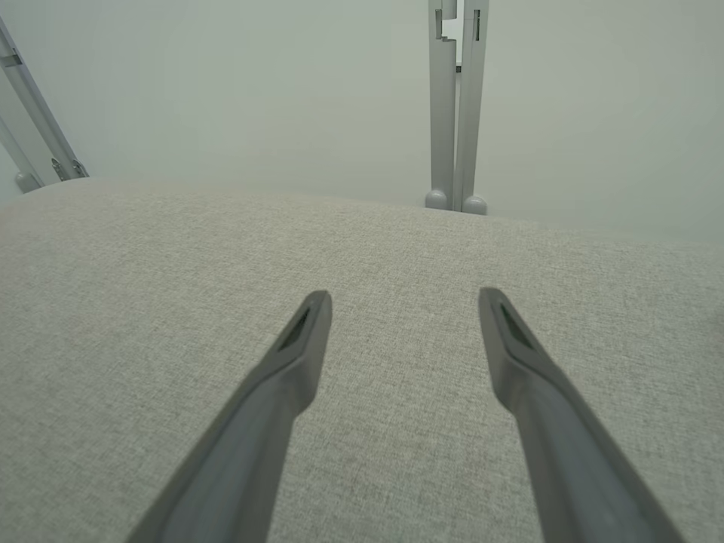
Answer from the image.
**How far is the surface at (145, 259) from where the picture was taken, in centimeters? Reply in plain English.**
The surface at (145, 259) appears at a camera distance of 31.1 centimeters.

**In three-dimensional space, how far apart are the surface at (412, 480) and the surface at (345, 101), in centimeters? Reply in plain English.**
The 3D distance between the surface at (412, 480) and the surface at (345, 101) comes to 59.8 centimeters.

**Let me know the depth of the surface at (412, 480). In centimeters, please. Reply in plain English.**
Looking through the camera, the surface at (412, 480) is about 15.2 centimeters away.

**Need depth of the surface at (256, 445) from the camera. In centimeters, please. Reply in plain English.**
From the viewpoint of this photo, the surface at (256, 445) is 6.7 centimeters away.

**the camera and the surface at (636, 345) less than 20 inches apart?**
Yes.

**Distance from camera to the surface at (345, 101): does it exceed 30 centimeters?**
Yes.

